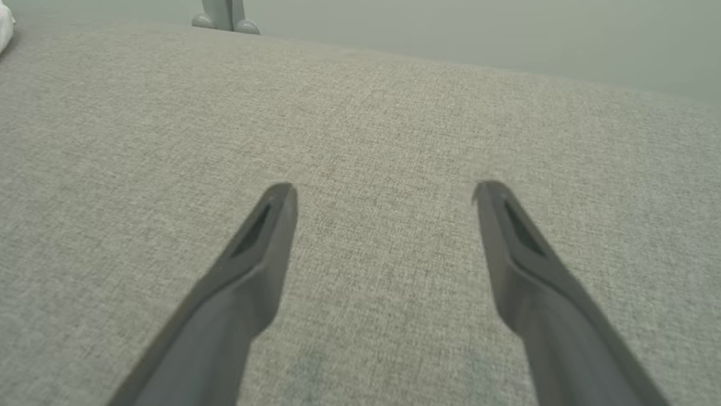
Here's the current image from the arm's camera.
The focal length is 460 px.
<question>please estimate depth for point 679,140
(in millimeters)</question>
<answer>It's 223mm away.</answer>
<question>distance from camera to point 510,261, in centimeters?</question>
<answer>Roughly 8.1cm.</answer>
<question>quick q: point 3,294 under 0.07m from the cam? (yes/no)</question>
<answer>no</answer>
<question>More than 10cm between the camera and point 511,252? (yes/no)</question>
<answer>no</answer>
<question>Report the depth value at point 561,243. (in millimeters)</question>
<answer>Approximately 165mm.</answer>
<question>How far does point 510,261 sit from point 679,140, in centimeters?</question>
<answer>Estimated: 20.0cm.</answer>
